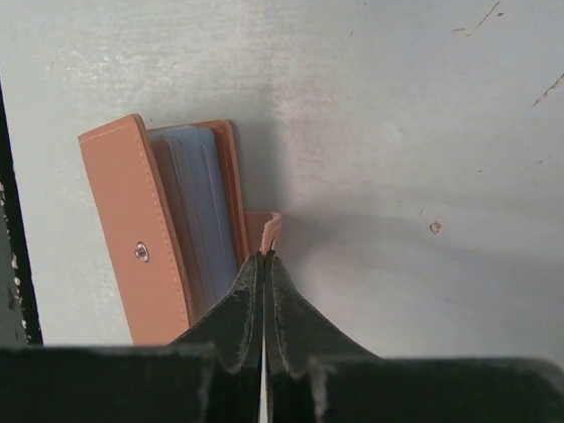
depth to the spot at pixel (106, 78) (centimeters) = 21
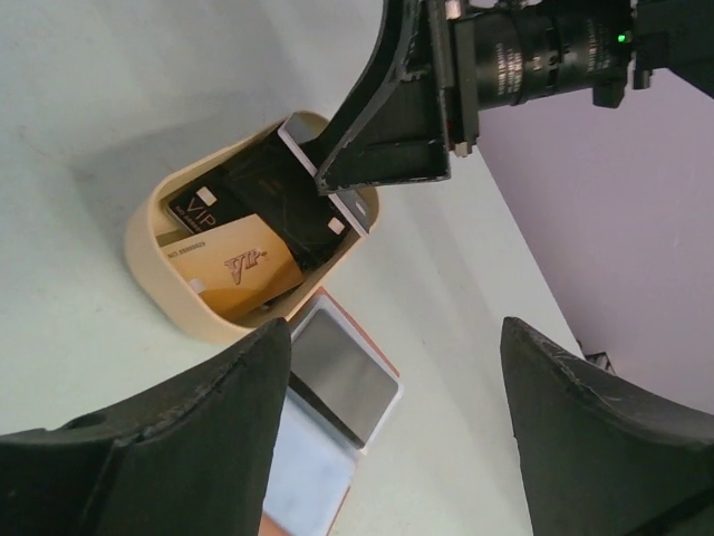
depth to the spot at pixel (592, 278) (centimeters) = 69
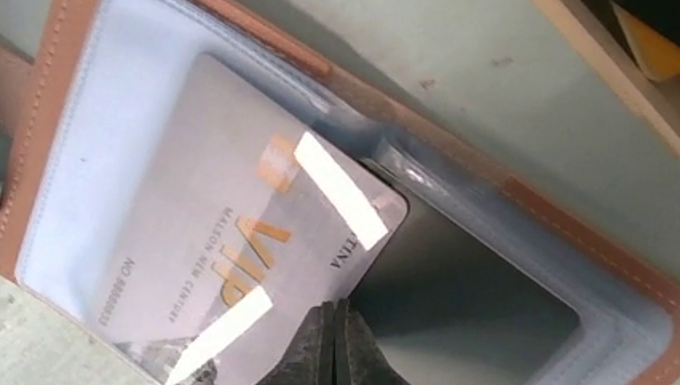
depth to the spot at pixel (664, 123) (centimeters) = 9
